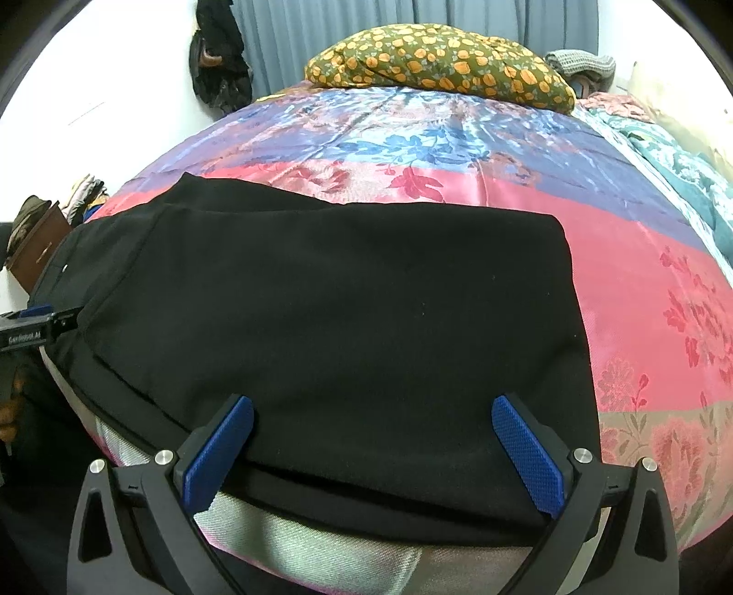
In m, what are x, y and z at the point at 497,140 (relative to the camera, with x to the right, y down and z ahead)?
(0.202, -0.272, 0.349)

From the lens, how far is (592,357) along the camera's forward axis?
117mm

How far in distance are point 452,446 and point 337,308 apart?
0.077 meters

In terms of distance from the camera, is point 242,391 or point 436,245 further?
point 436,245

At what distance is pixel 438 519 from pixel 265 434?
0.235 ft

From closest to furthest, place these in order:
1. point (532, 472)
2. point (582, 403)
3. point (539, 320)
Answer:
point (532, 472)
point (582, 403)
point (539, 320)

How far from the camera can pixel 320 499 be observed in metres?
0.086

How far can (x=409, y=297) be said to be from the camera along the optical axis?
0.129 metres

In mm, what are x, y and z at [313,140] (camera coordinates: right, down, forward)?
(-83, -261, 365)

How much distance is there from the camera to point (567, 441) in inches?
3.27

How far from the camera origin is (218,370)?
11.2cm

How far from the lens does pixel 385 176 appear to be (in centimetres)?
26.0

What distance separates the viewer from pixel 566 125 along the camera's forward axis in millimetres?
485

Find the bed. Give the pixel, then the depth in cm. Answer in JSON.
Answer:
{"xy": [458, 146], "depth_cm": 32.1}

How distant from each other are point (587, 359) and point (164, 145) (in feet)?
8.355

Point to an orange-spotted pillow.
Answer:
[439,62]

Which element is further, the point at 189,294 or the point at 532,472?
the point at 189,294

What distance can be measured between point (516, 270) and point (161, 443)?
189 mm

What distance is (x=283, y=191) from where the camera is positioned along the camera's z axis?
0.198m
